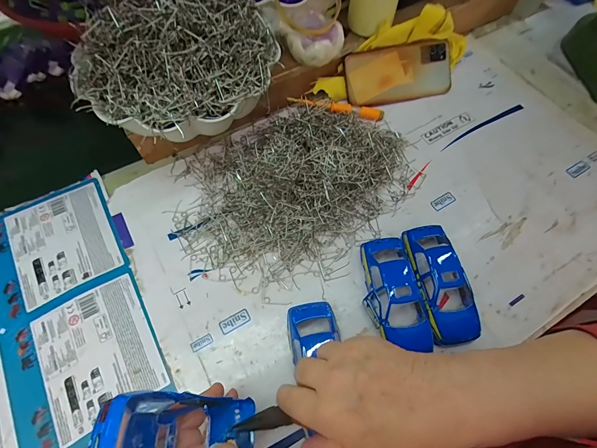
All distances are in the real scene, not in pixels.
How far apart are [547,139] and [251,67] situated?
16.15 inches

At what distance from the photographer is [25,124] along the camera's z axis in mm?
515

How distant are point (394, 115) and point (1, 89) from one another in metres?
0.58

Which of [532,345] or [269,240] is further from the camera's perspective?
[269,240]

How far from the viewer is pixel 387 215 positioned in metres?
0.41

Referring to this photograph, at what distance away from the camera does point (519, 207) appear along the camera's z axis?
1.357 ft

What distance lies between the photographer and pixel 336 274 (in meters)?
0.37

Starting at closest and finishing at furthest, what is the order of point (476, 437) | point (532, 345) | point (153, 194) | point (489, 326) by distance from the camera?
point (476, 437) < point (532, 345) < point (489, 326) < point (153, 194)

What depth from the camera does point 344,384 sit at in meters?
0.21

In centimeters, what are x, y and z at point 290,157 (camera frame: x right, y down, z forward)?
(-1.0, -8.0, 38.3)

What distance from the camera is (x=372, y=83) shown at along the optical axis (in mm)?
471

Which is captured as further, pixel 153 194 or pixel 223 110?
pixel 153 194

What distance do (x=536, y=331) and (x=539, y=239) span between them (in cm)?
11.6

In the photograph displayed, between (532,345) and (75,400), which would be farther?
(75,400)

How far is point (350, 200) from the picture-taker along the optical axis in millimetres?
402

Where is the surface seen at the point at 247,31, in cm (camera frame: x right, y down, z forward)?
(-5.3, -19.8, 32.9)

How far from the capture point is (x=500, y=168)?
0.42 m

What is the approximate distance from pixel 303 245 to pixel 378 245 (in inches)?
3.42

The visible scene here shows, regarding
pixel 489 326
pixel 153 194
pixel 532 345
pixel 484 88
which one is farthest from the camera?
pixel 484 88

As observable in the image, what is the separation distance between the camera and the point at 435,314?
0.33 meters

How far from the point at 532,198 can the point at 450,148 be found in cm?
12.3

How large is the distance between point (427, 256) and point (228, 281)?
222 mm

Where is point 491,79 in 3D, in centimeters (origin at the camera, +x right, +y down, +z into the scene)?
(31.7, -23.7, 52.5)
